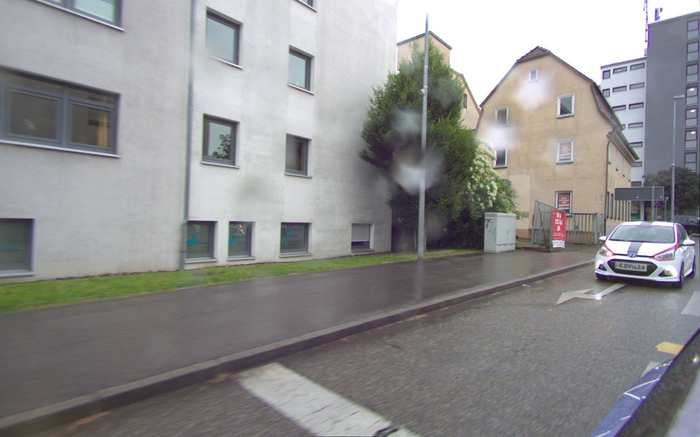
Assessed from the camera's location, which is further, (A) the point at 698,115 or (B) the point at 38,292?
(A) the point at 698,115

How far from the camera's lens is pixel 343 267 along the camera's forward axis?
9298mm

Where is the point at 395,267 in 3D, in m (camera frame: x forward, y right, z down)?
(9.33, 1.29, 1.33)

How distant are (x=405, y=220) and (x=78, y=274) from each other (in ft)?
34.3

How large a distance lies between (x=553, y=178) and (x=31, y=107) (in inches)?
999

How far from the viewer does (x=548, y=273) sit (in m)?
9.34

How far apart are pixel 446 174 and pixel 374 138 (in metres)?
2.91

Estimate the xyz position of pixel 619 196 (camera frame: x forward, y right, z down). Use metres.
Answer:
(21.79, 16.50, -1.03)

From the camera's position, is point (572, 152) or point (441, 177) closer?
point (441, 177)

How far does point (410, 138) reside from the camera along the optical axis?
485 inches

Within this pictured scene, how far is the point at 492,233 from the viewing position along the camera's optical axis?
13.9 meters

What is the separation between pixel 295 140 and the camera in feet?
42.1

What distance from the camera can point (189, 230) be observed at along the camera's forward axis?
10.1 meters

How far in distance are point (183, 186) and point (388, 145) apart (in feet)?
22.3

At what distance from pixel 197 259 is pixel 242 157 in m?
3.19

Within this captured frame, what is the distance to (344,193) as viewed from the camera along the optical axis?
561 inches

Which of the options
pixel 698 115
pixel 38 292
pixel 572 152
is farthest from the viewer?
pixel 698 115

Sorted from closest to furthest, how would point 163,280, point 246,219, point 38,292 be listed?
point 38,292 → point 163,280 → point 246,219

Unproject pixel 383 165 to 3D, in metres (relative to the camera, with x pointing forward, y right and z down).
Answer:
(13.91, 1.47, -1.82)

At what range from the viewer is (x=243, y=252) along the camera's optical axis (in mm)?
11321

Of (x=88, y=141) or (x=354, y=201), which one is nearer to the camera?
(x=88, y=141)

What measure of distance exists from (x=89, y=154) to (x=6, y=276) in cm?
286

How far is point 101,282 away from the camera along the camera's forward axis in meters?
7.11
